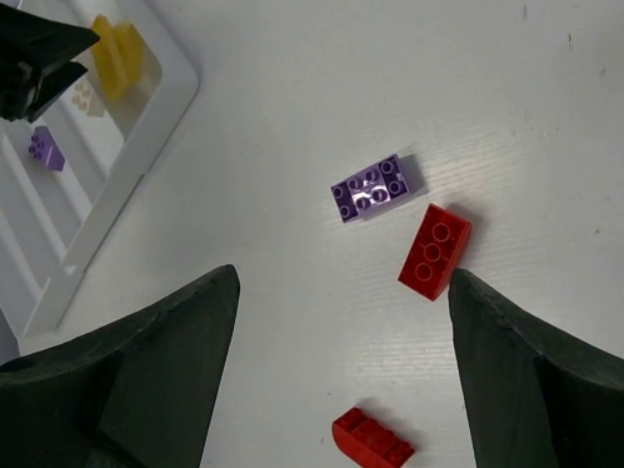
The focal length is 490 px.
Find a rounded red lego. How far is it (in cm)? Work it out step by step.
Position in the image: (373, 443)
Endpoints: (338, 419), (402, 467)
Span in the image = sqrt((402 - 338)**2 + (467 - 419)**2) = 80 px
Actual span ~ 6.2 cm
Depth = focal length * actual span / span in the image = 490 * 6.2 / 80 = 38.0 cm
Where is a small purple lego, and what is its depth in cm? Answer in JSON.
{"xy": [46, 148], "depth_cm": 61.0}
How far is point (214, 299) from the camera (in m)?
0.13
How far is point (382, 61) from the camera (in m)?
0.38
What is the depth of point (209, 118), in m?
0.48
